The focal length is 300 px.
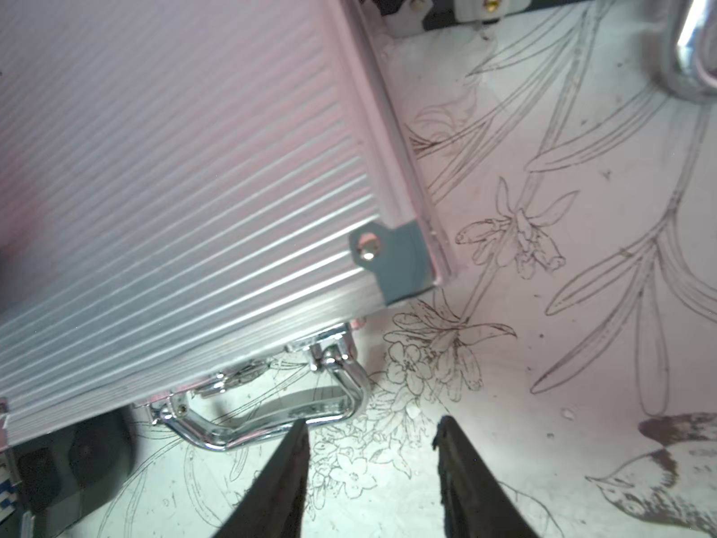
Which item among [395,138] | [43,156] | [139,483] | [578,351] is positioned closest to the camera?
[395,138]

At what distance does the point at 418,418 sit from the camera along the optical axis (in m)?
0.133

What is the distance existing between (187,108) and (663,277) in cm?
17.3

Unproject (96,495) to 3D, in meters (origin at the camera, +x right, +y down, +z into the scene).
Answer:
(-0.141, 0.114, 0.172)

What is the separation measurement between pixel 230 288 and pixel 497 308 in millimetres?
100

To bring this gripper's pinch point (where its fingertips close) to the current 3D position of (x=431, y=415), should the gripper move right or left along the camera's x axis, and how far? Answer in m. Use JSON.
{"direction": "right", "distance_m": 0.027}

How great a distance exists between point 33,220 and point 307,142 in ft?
0.429

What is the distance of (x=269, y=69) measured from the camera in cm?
9.2

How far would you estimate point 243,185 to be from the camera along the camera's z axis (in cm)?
9.4

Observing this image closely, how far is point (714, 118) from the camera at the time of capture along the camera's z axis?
0.313 ft

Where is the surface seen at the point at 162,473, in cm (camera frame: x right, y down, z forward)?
(-11.9, 11.6, 19.3)

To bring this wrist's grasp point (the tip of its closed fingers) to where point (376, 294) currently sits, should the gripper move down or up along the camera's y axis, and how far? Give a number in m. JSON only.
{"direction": "up", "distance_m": 0.043}

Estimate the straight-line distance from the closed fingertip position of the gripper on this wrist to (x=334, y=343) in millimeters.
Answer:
34

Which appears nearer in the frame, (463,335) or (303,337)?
(303,337)

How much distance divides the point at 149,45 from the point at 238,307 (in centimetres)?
9.6

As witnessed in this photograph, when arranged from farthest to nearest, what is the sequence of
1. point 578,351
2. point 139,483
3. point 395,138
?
1. point 139,483
2. point 578,351
3. point 395,138

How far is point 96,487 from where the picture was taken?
0.562 ft

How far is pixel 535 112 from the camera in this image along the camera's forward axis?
0.115m

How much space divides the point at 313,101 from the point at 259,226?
3.7cm

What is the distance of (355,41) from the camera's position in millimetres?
81

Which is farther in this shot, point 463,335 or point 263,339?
point 463,335

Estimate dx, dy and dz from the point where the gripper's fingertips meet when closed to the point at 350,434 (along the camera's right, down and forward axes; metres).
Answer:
(-0.009, 0.024, 0.050)

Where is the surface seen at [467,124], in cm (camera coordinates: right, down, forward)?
(4.6, -5.7, 12.5)

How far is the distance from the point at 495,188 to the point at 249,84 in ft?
0.317

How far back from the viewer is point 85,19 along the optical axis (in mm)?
125

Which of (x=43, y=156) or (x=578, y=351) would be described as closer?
(x=578, y=351)

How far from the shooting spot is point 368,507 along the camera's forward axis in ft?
0.467
